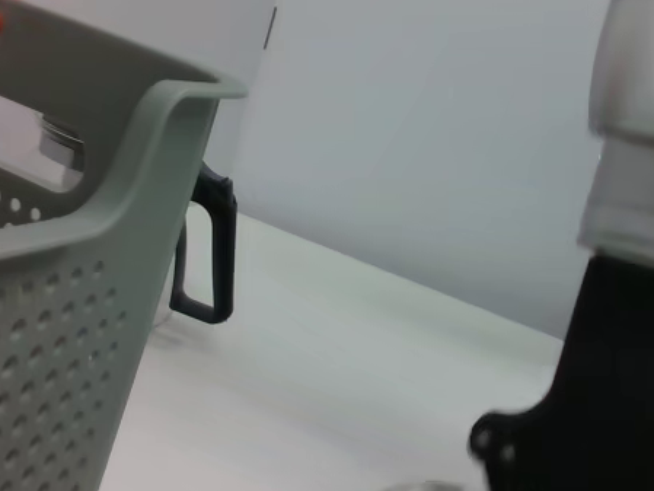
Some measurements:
camera depth of the point at (316, 31): 90 centimeters
d(the point at (316, 31), the point at (80, 229)): 72 centimeters
sensor-to-point at (401, 321) distance: 75 centimeters
the point at (401, 321) ↔ the point at (35, 153) distance: 32 centimeters
closer to viewer the point at (191, 426) vs the point at (232, 271): the point at (191, 426)
